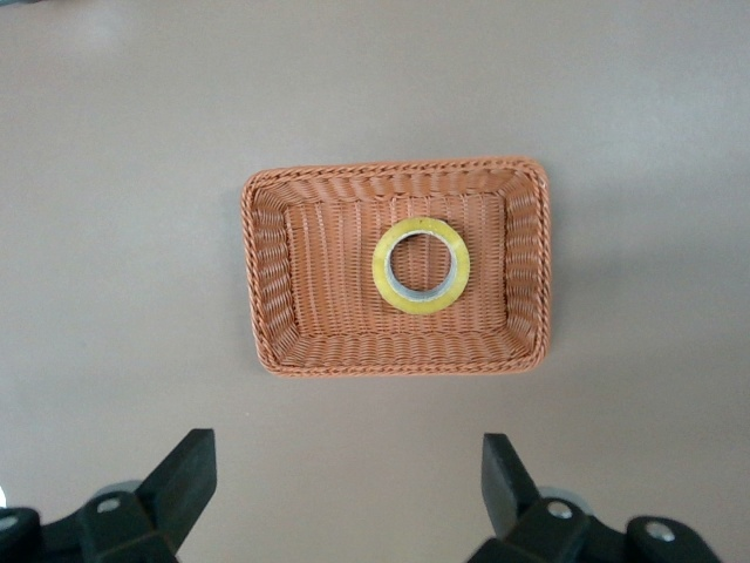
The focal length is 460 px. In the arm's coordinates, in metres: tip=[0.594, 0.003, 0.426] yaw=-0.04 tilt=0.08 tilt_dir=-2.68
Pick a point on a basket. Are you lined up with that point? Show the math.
Basket: at (316, 222)
Spot straight below the gripper: (393, 298)
Offset right in the picture ≈ -0.096 m
Offset up in the picture ≈ 0.092 m
Picture right, in the arm's axes = (cos(yaw), sin(yaw)) = (cos(-0.04), sin(-0.04)) = (0.999, -0.040)
Picture up, in the arm's axes = (-sin(yaw), cos(yaw)) = (0.040, 0.999)
Move = offset right × picture right + offset up × picture up = -0.096 × (0.999, -0.040) + 0.092 × (0.040, 0.999) = (-0.092, 0.096) m
Goal = tip + move = (0.594, 0.003) + (-0.092, 0.096) = (0.502, 0.099) m
Distance to move = √((-0.092)² + 0.096²) = 0.133 m
Lined up (within 0.02 m)? 0.133 ≥ 0.02, so no
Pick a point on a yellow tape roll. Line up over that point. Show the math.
Yellow tape roll: at (413, 302)
Spot straight below the gripper: (393, 298)
Offset right in the picture ≈ 0.023 m
Offset up in the picture ≈ -0.004 m
Picture right, in the arm's axes = (cos(yaw), sin(yaw)) = (cos(-0.04), sin(-0.04)) = (0.999, -0.040)
Picture up, in the arm's axes = (-sin(yaw), cos(yaw)) = (0.040, 0.999)
Move = offset right × picture right + offset up × picture up = 0.023 × (0.999, -0.040) + (-0.004) × (0.040, 0.999) = (0.023, -0.005) m
Goal = tip + move = (0.594, 0.003) + (0.023, -0.005) = (0.617, -0.002) m
Distance to move = √(0.023² + (-0.005)²) = 0.024 m
Lined up already (within 0.02 m)? 0.024 ≥ 0.02, so no
